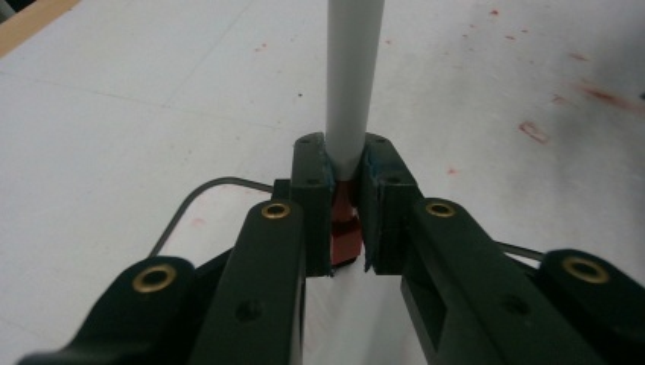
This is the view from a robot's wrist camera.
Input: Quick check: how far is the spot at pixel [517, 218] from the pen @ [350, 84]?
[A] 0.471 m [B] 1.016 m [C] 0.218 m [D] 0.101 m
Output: D
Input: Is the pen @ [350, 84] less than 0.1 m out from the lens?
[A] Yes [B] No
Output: A
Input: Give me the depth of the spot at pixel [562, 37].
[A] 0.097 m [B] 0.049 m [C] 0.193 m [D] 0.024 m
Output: C
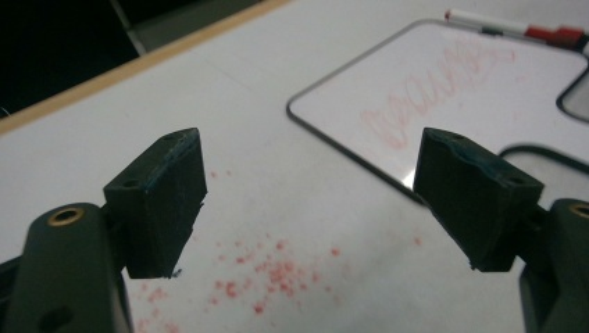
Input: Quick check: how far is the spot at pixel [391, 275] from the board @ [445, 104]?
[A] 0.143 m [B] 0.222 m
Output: A
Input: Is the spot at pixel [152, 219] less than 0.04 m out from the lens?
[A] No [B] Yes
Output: A
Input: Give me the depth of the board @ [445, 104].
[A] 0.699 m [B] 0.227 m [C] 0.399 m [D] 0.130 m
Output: B
